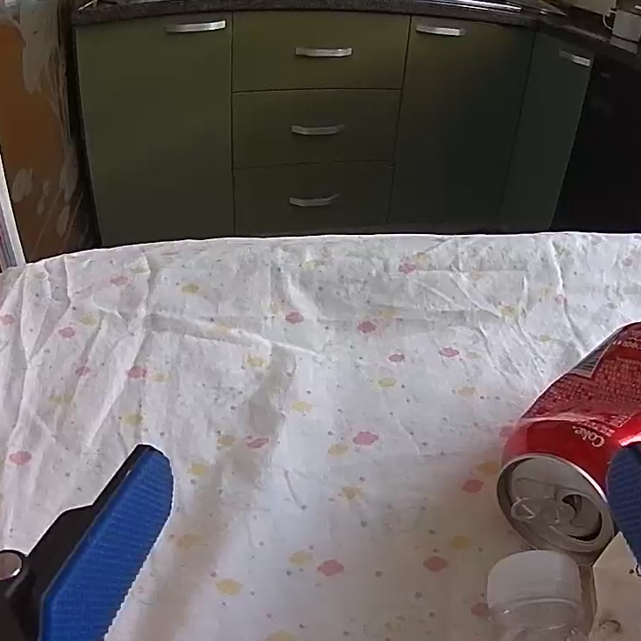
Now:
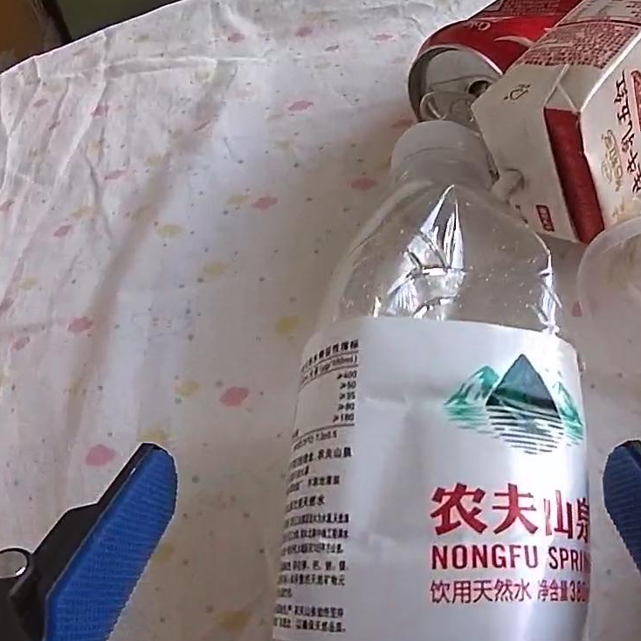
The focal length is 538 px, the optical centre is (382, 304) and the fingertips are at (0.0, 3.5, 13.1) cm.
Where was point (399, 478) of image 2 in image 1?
out of view
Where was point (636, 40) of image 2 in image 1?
out of view
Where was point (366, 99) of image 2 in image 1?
[434, 443]
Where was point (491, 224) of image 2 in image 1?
out of view
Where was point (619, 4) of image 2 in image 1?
out of view
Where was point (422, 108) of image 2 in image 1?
[513, 509]
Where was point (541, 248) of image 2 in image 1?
out of view
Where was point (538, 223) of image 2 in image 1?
out of view
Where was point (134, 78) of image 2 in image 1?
[177, 339]
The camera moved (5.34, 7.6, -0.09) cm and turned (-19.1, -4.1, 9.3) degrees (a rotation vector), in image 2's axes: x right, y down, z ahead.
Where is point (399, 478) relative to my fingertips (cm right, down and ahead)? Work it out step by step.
Match in image 1: out of view, so can't triangulate
Estimated depth: about 9.2 cm
Right of the camera = (x - centre x) * depth / focal length = (399 - 382) * 9.2 / 538 = 0.3 cm
Down from the camera = (y - centre y) * depth / focal length = (478 - 304) * 9.2 / 538 = 3.0 cm
Offset = (right, down, depth) - fingertips = (0.3, 3.0, 9.2) - (0.0, 3.5, 13.1) = (0.3, -0.5, -3.9) cm
If I closed now, would that point be between the fingertips? maybe
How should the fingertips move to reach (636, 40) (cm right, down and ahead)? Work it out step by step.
Match in image 1: out of view, so can't triangulate
Estimated depth: about 13.8 cm
Right of the camera: about 7.8 cm
Down from the camera: about -8.2 cm
Offset = (right, down, depth) - fingertips = (7.8, -8.2, 13.8) - (0.0, 3.5, 13.1) = (7.8, -11.7, 0.7) cm
If I closed now, would that point be between the fingertips? no
